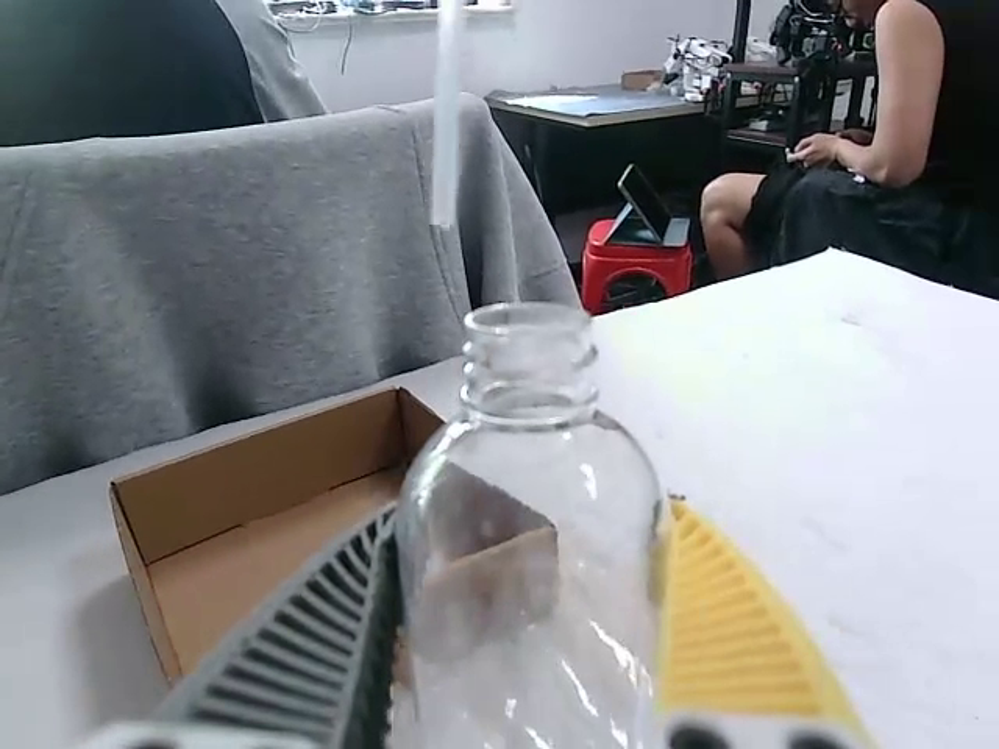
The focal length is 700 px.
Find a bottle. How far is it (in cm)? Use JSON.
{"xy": [533, 529], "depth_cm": 10.1}
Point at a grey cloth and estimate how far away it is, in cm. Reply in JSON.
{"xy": [199, 281], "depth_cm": 45.3}
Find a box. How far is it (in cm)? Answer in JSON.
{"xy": [216, 523], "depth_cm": 39.2}
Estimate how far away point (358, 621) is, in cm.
9.2
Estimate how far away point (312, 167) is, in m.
0.451
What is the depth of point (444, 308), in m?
0.531
